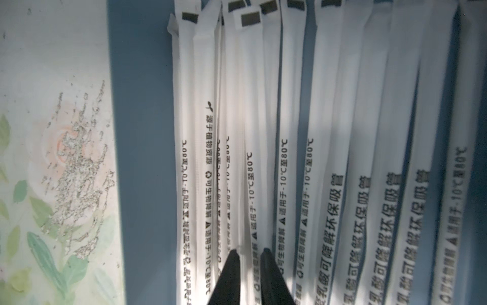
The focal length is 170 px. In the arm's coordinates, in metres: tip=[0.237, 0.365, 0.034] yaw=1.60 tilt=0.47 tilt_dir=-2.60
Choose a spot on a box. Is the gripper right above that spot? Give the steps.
Box: pixel (142, 132)
Where the gripper would land: (247, 247)
Gap right in the picture ≈ -0.053 m
Gap up in the picture ≈ 0.062 m
Picture right, in the arm's axes = (cos(yaw), sin(yaw)) = (cos(1.60), sin(1.60)) = (-0.029, 1.000)
Picture up, in the arm's axes = (-sin(yaw), cos(yaw)) = (-1.000, -0.029)
Move = gap right * picture right + gap up * picture up = -0.053 * (-0.029, 1.000) + 0.062 * (-1.000, -0.029) = (-0.060, -0.055) m
New position = tip + move = (0.237, 0.365) + (-0.060, -0.055) = (0.177, 0.310) m
Distance to move = sqrt((-0.060)^2 + (-0.055)^2) = 0.081 m
Lined up (within 0.02 m)? 0.081 >= 0.02, so no
